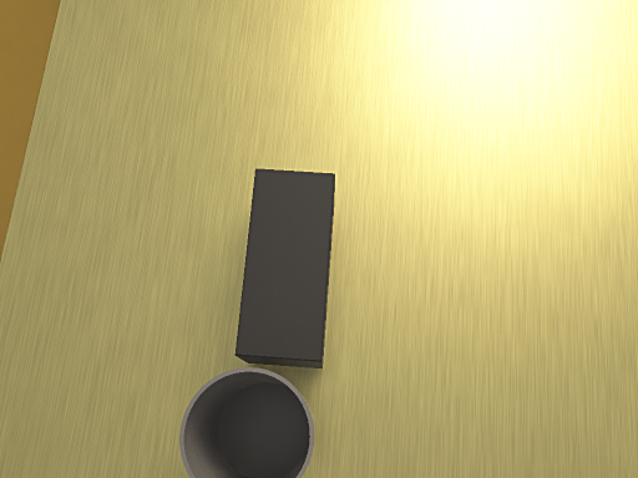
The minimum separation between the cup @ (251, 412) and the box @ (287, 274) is 0.8 centimeters.
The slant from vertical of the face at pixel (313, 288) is 90°.
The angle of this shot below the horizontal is 74°.
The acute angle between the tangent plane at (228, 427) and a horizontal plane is 0°.
